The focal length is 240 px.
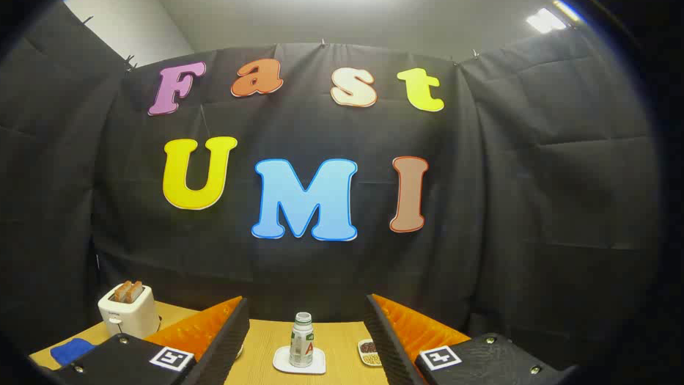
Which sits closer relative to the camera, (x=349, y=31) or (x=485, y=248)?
(x=485, y=248)

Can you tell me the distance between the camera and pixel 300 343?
0.30 m

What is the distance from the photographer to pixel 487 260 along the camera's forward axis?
1.794ft

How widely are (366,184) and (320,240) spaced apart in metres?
0.18

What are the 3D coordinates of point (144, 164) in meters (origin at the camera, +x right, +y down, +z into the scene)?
(-0.512, -0.095, 0.470)

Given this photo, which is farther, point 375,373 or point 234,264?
point 234,264

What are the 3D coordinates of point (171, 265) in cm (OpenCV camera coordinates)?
(-42.3, 20.7, 46.5)

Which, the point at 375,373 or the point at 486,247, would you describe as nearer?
the point at 375,373

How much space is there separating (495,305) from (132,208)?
102.9 centimetres

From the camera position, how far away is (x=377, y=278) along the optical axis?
21.03 inches

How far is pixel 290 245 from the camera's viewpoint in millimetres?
510

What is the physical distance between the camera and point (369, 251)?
53.5cm

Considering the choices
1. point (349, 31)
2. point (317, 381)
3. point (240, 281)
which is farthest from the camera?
point (349, 31)

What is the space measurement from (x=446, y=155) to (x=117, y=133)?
36.71 inches

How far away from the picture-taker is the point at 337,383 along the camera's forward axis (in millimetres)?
252

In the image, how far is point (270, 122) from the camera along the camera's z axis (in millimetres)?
525

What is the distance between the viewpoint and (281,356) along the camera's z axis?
31.3 cm

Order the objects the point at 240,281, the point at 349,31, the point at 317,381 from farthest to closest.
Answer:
the point at 349,31
the point at 240,281
the point at 317,381

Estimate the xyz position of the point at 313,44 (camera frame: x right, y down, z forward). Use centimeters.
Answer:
(-6.2, -47.8, 54.9)

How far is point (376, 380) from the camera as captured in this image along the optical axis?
26.0 centimetres

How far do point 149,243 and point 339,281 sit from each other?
50.2 centimetres

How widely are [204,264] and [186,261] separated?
5.3 cm

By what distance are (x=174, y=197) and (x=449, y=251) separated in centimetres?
69.9
